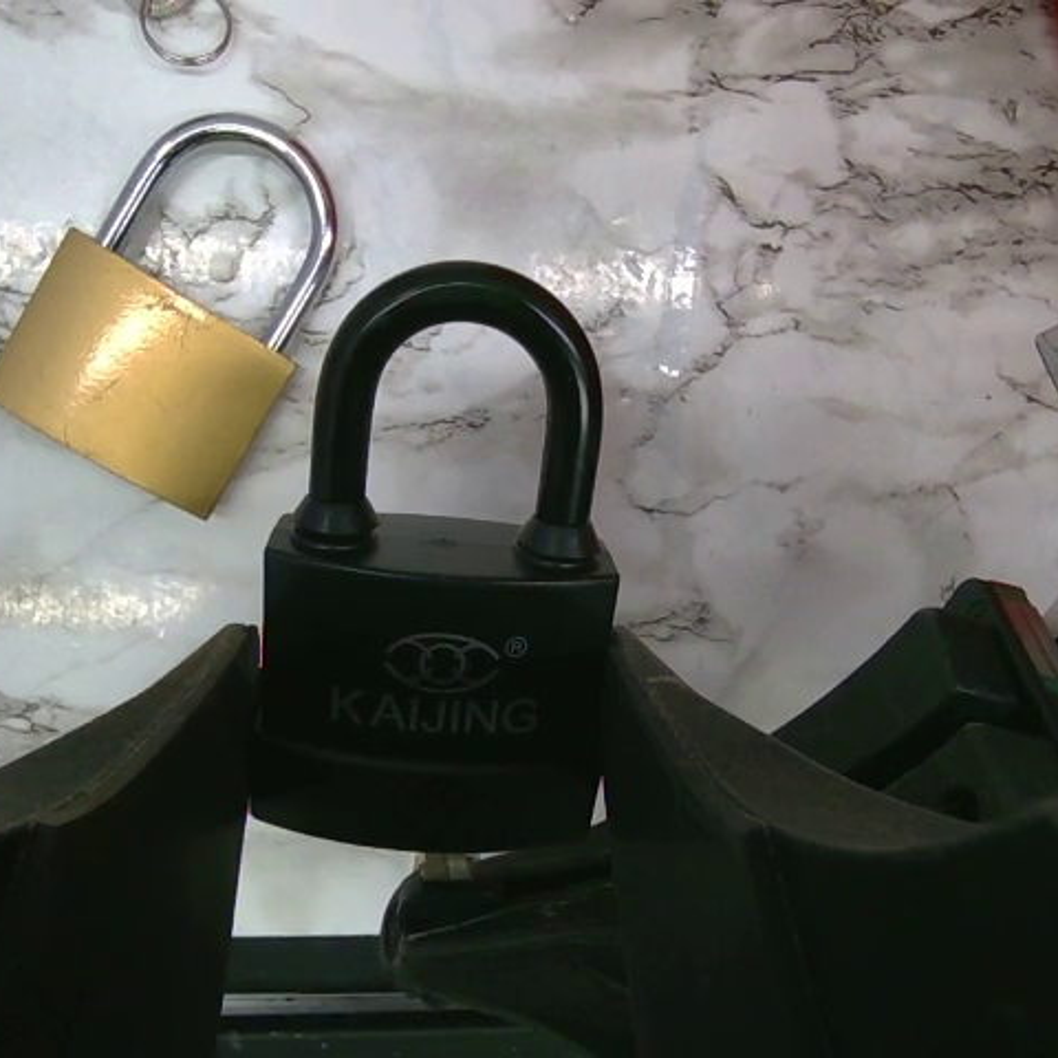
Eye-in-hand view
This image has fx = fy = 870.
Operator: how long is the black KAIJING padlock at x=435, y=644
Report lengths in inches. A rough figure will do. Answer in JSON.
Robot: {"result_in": 3}
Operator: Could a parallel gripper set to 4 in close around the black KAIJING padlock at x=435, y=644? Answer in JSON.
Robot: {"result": true}
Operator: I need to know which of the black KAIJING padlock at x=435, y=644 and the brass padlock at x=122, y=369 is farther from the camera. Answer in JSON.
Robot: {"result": "brass padlock"}
